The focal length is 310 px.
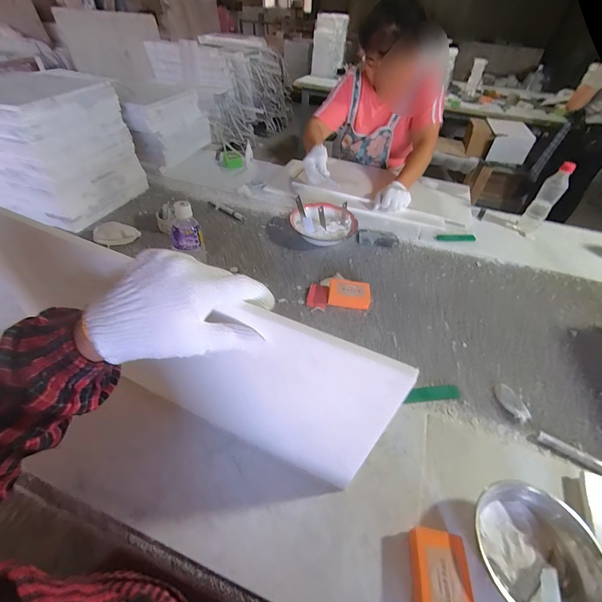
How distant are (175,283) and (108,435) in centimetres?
38.7

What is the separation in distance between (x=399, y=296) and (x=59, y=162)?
92.3cm

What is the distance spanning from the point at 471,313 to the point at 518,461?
331mm

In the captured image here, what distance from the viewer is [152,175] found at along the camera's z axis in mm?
1078

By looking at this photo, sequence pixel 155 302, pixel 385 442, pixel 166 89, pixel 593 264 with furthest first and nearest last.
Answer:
pixel 166 89
pixel 593 264
pixel 385 442
pixel 155 302

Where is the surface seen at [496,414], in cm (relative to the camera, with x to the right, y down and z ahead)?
(34.6, 20.0, 55.3)

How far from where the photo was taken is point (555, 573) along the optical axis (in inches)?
15.04

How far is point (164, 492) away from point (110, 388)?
21.6 cm

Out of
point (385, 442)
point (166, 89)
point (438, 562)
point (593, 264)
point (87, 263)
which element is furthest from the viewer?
point (166, 89)

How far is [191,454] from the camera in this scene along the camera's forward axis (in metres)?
0.463

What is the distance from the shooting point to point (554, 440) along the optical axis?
0.518 m

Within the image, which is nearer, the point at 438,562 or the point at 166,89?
the point at 438,562

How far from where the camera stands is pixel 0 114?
0.700 meters

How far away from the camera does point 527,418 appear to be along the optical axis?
540 millimetres

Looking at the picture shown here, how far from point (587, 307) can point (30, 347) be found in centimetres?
105.9

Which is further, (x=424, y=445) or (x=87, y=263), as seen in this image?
(x=424, y=445)

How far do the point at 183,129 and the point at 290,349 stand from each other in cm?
114.7

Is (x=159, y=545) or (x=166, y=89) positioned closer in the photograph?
(x=159, y=545)

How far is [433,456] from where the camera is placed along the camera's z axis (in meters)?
0.485

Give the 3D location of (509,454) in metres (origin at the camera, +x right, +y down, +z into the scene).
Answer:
(0.332, 0.244, 0.499)

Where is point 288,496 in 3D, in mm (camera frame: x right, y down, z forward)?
(-18, 272, 430)

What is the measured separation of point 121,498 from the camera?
1.365 ft

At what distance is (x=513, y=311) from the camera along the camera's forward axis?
0.751m
